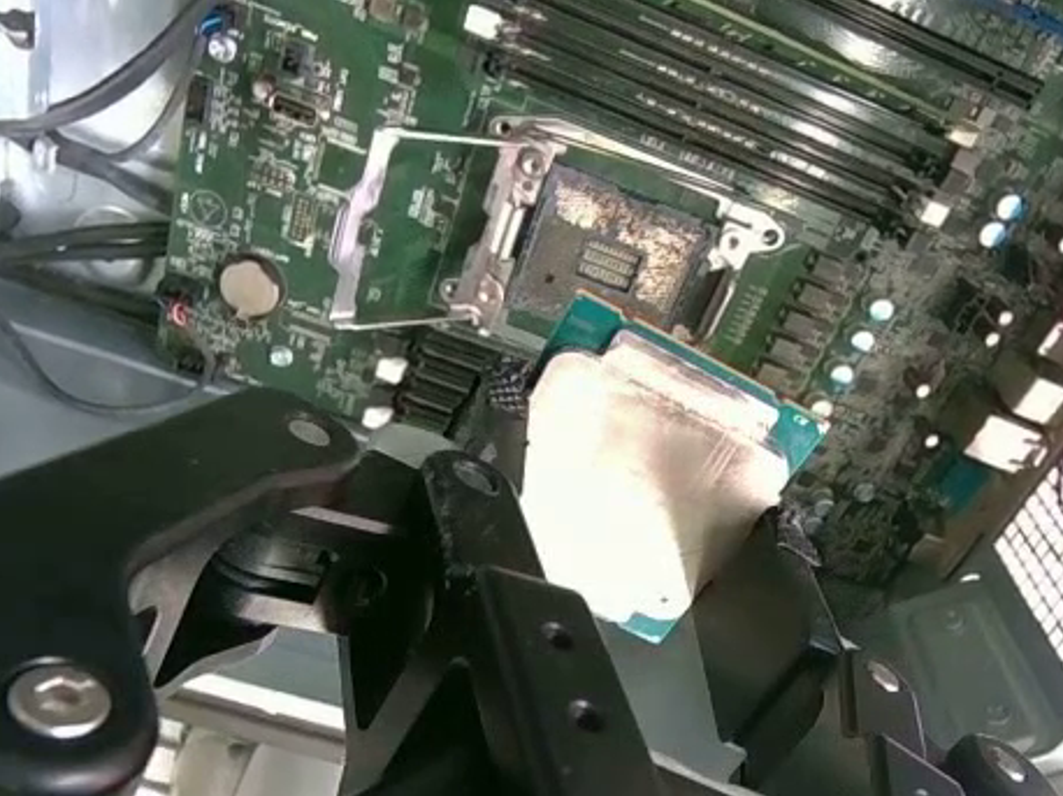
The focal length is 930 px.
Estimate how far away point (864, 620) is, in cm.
34.9
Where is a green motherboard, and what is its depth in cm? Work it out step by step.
Position in the image: (855, 193)
Edges: (224, 43), (1056, 313)
Apparent size = √((1056 − 224)² + (313 − 43)²) = 875 px
Physical size ≈ 28.1 cm
Depth = focal length × physical size / apparent size = 930 × 28.1 / 875 = 29.9 cm
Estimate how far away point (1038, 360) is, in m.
0.311
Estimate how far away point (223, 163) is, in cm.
29.7
